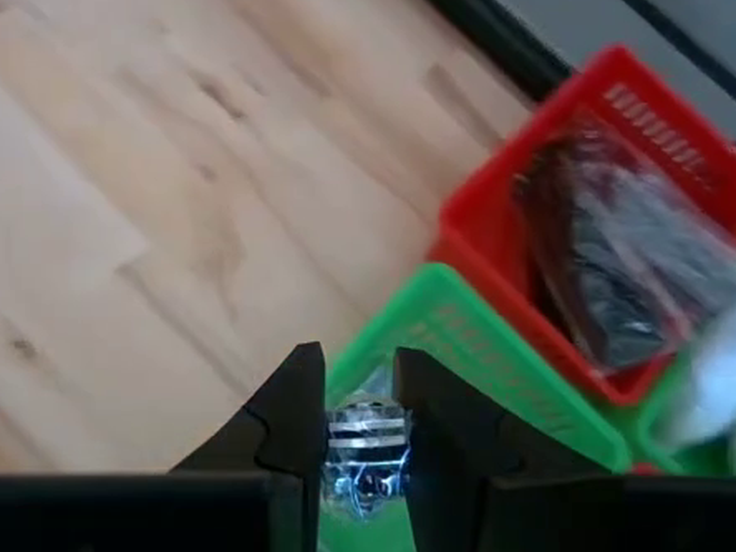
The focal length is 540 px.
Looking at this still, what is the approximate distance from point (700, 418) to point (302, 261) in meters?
0.183

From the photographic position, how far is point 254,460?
0.198 feet

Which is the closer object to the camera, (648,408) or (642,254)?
(648,408)

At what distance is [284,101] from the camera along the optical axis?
0.293 metres

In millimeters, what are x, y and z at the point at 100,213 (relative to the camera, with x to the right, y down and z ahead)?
(-130, -31, 248)

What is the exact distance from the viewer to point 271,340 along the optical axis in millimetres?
256

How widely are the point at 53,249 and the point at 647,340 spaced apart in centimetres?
26.4

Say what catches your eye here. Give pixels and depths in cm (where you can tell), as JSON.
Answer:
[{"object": "red basket", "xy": [614, 244], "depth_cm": 26.4}, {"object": "green basket", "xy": [473, 370]}, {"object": "clear plastic sachet", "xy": [367, 445]}]

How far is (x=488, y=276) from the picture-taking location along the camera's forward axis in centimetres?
23.5

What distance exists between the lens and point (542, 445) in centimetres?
6.9

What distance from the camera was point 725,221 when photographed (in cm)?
29.9

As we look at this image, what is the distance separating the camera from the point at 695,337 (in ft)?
0.783

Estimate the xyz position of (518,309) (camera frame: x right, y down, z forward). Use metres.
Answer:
(0.062, 0.014, 0.235)

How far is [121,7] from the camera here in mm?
281

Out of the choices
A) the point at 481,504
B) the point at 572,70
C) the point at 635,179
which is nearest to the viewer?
the point at 481,504

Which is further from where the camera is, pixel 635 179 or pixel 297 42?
pixel 297 42

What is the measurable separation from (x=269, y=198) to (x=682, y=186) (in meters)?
0.227

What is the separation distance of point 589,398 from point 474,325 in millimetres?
59
